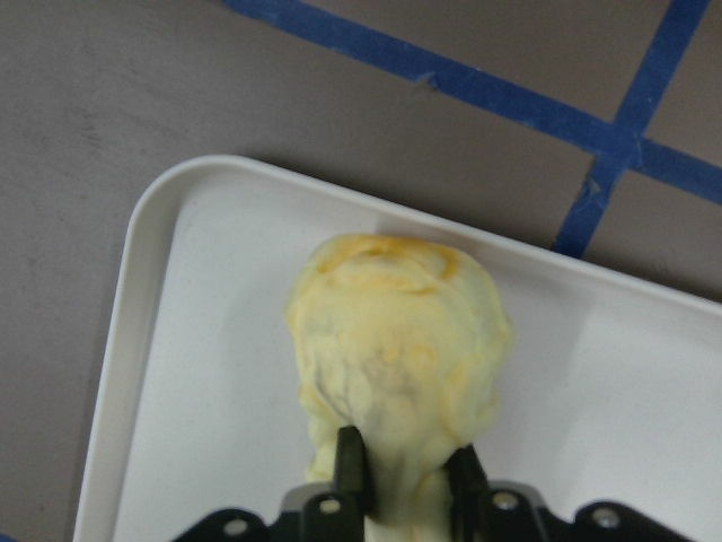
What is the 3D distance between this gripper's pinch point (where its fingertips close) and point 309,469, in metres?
0.03

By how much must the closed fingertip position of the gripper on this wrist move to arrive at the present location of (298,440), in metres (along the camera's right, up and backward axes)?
(-0.036, -0.002, -0.028)

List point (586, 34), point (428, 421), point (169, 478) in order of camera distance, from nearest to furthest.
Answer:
point (428, 421)
point (586, 34)
point (169, 478)

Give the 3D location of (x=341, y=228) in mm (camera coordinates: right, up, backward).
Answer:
(-9, 13, -170)

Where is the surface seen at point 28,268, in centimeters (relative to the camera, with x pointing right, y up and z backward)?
(-12.4, 0.0, -19.0)

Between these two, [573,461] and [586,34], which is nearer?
[586,34]

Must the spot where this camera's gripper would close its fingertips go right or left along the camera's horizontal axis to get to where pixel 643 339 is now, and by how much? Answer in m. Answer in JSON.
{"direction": "right", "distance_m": 0.077}

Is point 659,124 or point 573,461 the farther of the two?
point 573,461

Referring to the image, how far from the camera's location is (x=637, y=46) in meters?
0.15

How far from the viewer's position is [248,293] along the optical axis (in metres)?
0.18

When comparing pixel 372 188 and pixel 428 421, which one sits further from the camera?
pixel 372 188

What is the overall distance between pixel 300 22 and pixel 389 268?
0.276 feet

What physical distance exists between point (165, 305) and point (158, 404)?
1.53 inches

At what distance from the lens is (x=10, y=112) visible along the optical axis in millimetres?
178

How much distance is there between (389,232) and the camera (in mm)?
168

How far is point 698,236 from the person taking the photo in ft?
0.52

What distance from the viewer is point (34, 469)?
208 millimetres

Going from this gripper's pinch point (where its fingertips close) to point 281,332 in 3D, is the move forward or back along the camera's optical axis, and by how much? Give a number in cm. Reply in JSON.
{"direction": "forward", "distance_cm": 2.1}

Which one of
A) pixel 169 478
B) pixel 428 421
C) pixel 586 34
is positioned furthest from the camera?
pixel 169 478

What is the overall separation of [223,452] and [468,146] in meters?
0.14

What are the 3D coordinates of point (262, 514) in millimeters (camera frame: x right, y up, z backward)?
(-40, -93, -196)

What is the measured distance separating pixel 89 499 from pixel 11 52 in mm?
161

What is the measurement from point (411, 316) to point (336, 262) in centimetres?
2.6

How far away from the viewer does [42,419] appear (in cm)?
20.3

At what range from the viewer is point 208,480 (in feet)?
0.65

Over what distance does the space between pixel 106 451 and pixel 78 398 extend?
0.93 inches

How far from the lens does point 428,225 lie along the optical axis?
0.536 ft
